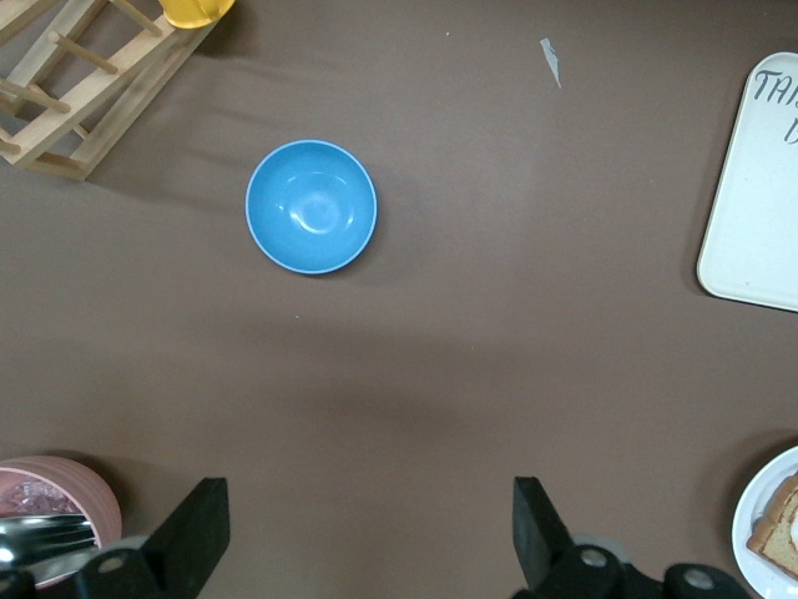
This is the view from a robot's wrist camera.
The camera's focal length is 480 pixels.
[request] Tell me the sideways distance I'd have to cover to line up with the glossy blue bowl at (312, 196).
A: 90 mm to the left
B: 90 mm to the right
[reply] A
[request] Based on the wrist camera, what up or down move of the end effector aligns it with the glossy blue bowl?
A: 149 mm up
B: 149 mm down
[reply] A
